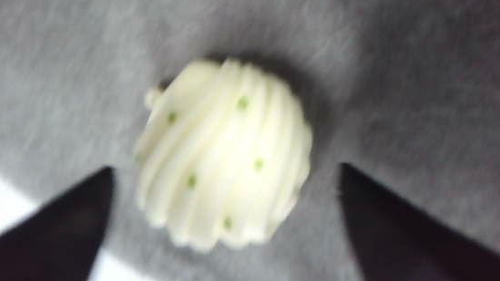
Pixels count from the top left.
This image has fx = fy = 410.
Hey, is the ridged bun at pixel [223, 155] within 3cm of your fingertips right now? yep
